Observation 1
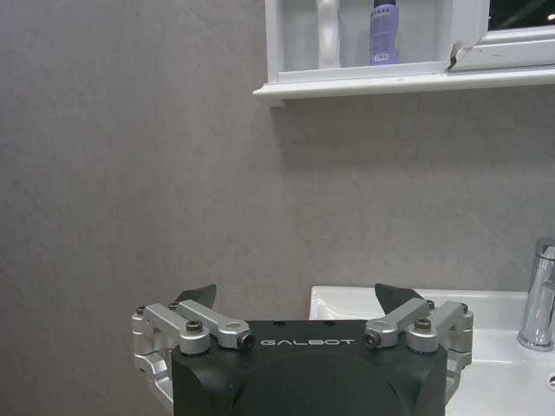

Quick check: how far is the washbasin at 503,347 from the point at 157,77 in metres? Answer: Approximately 0.823 m.
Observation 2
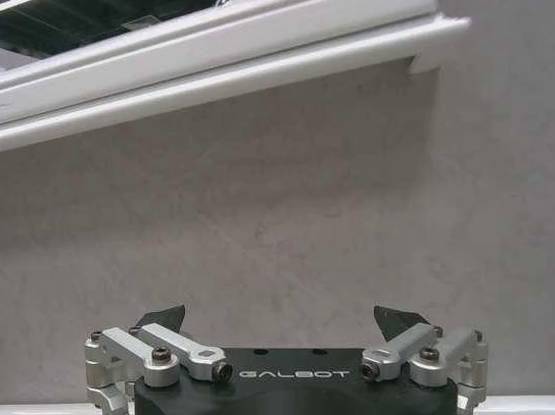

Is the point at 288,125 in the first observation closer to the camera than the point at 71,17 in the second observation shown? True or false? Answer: False.
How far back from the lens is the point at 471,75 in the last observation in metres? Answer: Approximately 0.432 m.
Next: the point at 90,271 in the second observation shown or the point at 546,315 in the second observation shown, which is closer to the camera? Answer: The point at 546,315 in the second observation shown.
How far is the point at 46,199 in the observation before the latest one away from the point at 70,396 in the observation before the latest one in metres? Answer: Approximately 0.529 m.
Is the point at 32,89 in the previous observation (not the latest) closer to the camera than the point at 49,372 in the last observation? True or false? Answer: False.
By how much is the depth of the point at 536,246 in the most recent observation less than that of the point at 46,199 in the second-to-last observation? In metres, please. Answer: 0.344 m.
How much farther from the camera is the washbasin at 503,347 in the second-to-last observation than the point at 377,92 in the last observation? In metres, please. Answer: 0.135 m.
